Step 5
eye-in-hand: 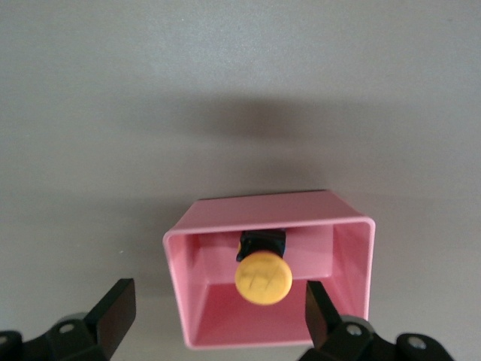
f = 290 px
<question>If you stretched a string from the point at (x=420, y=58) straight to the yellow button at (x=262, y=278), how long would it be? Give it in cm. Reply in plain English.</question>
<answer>Straight-line distance, the point at (x=420, y=58) to the yellow button at (x=262, y=278): 20.5 cm.</answer>
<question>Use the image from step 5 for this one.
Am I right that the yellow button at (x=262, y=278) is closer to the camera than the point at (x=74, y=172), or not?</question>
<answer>Yes.</answer>
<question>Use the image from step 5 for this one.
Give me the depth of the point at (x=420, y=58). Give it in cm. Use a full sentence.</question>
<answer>Looking through the camera, the point at (x=420, y=58) is about 22.4 cm away.</answer>
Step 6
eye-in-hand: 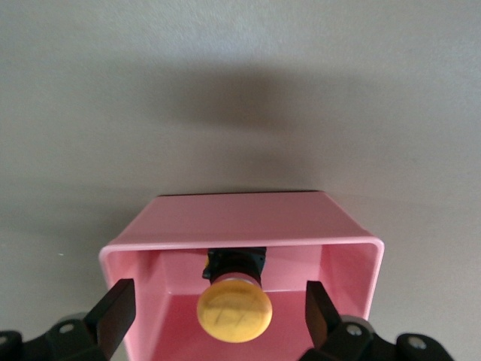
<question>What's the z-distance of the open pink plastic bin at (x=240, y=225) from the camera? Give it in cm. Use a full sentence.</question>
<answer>From where the picture was taken, the open pink plastic bin at (x=240, y=225) is about 16.2 cm away.</answer>
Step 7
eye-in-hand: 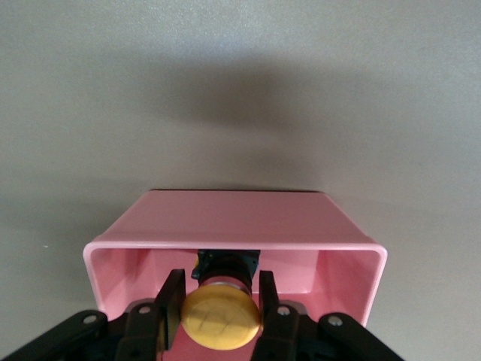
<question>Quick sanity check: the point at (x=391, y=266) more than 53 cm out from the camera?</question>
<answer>No.</answer>
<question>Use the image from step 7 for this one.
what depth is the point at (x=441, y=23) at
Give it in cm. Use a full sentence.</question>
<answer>Relative to the camera, the point at (x=441, y=23) sits at a depth of 16.2 cm.</answer>
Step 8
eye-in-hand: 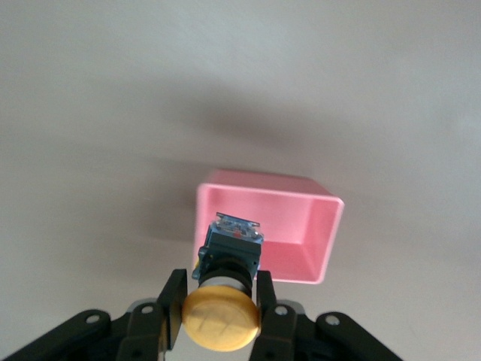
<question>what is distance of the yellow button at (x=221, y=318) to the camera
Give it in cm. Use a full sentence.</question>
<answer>The image puts the yellow button at (x=221, y=318) at a depth of 13.3 cm.</answer>
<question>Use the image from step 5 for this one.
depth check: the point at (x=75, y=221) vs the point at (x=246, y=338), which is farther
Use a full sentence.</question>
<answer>Of the point at (x=75, y=221) and the point at (x=246, y=338), the one with the larger depth is the point at (x=75, y=221).</answer>
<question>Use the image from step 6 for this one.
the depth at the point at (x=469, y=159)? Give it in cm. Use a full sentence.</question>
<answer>The camera sees the point at (x=469, y=159) at a depth of 20.6 cm.</answer>
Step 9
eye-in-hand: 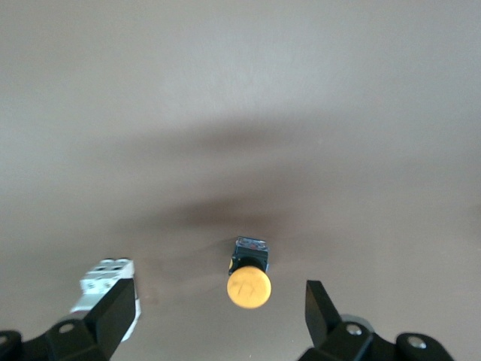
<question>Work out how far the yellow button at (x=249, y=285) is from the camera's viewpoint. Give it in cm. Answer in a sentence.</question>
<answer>The distance from the camera to the yellow button at (x=249, y=285) comes out to 25.0 cm.</answer>
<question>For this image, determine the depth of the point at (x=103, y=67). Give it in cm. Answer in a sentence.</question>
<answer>The distance from the camera to the point at (x=103, y=67) comes out to 27.7 cm.</answer>
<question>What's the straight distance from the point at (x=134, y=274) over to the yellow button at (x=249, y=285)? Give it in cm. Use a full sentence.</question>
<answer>The distance separating the point at (x=134, y=274) and the yellow button at (x=249, y=285) is roughly 15.2 cm.</answer>
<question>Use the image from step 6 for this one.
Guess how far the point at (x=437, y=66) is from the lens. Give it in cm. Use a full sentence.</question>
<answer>The z-distance from the camera to the point at (x=437, y=66) is 18.1 cm.</answer>
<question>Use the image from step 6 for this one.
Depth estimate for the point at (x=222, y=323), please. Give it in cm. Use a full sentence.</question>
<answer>The estimated depth of the point at (x=222, y=323) from the camera is 14.6 cm.</answer>
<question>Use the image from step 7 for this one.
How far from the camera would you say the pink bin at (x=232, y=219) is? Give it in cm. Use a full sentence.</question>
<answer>From where the picture was taken, the pink bin at (x=232, y=219) is about 16.0 cm away.</answer>
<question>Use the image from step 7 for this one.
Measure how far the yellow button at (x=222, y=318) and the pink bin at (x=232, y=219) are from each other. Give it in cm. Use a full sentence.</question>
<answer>The pink bin at (x=232, y=219) lies at a distance from the yellow button at (x=222, y=318) of about 5.1 cm.</answer>
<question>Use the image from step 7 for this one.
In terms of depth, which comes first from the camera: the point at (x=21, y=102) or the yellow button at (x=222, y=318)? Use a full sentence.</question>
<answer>Of the two, the point at (x=21, y=102) and the yellow button at (x=222, y=318), the one nearest the camera is the yellow button at (x=222, y=318).</answer>
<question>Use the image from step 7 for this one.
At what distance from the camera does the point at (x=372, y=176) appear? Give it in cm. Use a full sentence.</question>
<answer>The point at (x=372, y=176) has a depth from the camera of 20.0 cm.</answer>
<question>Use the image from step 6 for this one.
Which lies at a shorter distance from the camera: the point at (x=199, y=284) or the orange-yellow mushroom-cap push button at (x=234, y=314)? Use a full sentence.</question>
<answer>Measured from the camera, the closer of the point at (x=199, y=284) and the orange-yellow mushroom-cap push button at (x=234, y=314) is the orange-yellow mushroom-cap push button at (x=234, y=314).</answer>
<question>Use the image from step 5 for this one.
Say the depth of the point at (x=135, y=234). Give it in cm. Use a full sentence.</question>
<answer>From the lens, the point at (x=135, y=234) is about 27.8 cm away.</answer>
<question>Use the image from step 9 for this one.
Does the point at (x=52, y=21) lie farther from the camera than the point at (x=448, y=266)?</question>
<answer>No.</answer>
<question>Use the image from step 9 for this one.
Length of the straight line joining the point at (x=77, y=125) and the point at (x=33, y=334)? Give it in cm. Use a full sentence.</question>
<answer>Between the point at (x=77, y=125) and the point at (x=33, y=334), the distance is 26.0 cm.</answer>
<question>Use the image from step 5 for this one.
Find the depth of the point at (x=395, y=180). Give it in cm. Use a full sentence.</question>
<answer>Measured from the camera, the point at (x=395, y=180) is 25.7 cm away.</answer>
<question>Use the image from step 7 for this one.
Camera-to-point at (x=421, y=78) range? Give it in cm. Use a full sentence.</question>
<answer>The distance from the camera to the point at (x=421, y=78) is 17.4 cm.</answer>
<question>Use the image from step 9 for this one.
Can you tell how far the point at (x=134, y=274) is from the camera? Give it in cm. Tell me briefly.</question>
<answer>The point at (x=134, y=274) sits 32.9 cm from the camera.</answer>
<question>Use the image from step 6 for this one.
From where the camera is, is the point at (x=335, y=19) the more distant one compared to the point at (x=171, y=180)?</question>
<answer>No.</answer>
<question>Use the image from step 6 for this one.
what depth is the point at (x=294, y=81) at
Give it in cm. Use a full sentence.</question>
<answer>Seen from the camera, the point at (x=294, y=81) lies at a depth of 18.1 cm.</answer>
